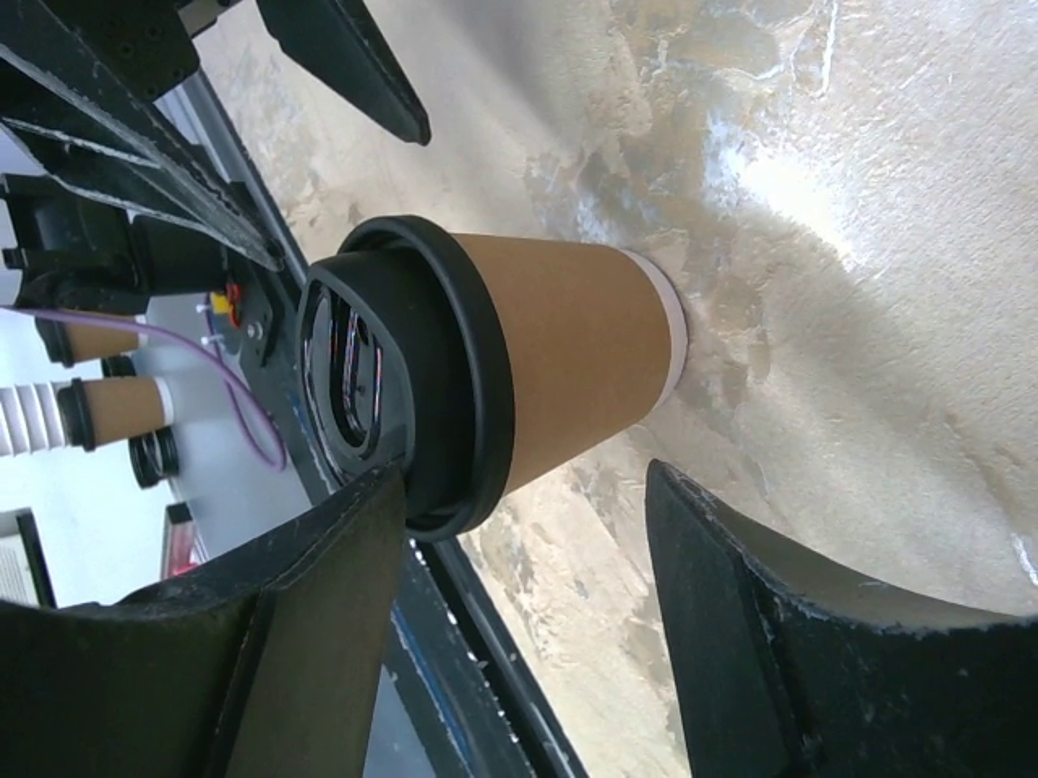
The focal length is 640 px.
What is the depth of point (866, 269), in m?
0.165
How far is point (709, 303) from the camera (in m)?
0.203
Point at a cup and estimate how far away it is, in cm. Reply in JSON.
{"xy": [498, 355], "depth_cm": 14.7}
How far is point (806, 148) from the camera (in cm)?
17.1
